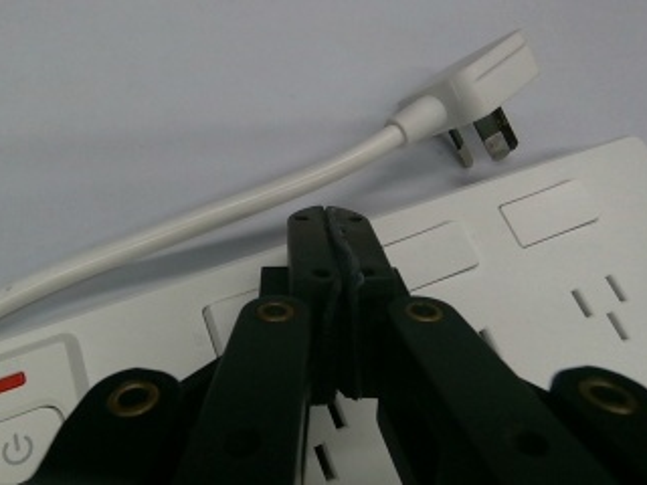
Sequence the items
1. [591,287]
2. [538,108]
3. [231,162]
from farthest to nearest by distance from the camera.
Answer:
[538,108] > [231,162] > [591,287]

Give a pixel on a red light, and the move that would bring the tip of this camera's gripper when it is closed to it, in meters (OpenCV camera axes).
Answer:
(7,382), offset (-0.070, 0.028, -0.023)

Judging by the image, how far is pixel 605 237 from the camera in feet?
0.438

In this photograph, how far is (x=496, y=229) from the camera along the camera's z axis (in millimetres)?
128

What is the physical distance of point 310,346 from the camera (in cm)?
6.8

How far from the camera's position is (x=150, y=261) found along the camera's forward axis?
0.131 metres

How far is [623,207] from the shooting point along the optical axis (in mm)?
139

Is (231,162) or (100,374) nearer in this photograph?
(100,374)

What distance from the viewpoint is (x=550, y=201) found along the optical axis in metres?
0.135

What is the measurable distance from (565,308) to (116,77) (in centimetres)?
16.2

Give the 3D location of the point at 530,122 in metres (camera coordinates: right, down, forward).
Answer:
(0.082, -0.048, 0.180)

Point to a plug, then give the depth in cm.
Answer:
(484, 85), 13.5 cm

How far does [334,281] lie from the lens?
0.263ft

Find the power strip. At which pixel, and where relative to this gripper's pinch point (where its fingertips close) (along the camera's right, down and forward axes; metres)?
(573,273), offset (0.067, 0.007, 0.015)

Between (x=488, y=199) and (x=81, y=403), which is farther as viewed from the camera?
(x=488, y=199)

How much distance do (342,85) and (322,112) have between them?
0.015 m

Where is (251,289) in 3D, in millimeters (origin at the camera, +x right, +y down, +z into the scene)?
(-18, 12, 108)

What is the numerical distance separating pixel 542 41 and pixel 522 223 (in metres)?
0.115

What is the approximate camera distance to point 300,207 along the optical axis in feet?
0.488

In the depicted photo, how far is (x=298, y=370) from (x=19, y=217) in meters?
0.116
